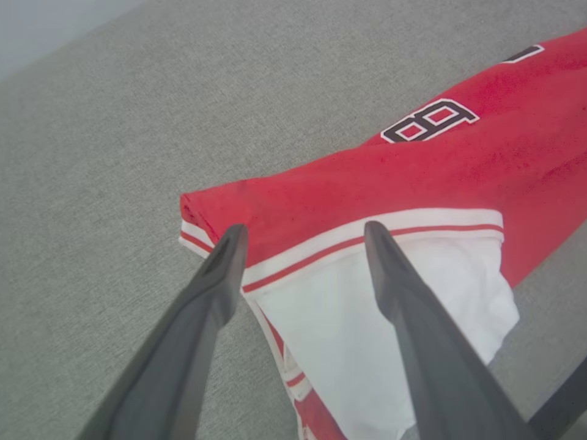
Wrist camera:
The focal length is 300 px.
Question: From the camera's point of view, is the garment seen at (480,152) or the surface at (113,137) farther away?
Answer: The surface at (113,137) is further away.

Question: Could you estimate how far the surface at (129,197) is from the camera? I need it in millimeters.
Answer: It's 228 mm away.

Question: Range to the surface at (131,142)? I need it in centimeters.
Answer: Its depth is about 24.5 cm.

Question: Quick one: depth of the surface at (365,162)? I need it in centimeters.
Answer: Roughly 19.4 cm.

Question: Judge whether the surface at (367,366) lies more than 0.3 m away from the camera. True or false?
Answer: False

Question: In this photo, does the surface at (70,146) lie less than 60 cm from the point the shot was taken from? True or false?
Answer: True

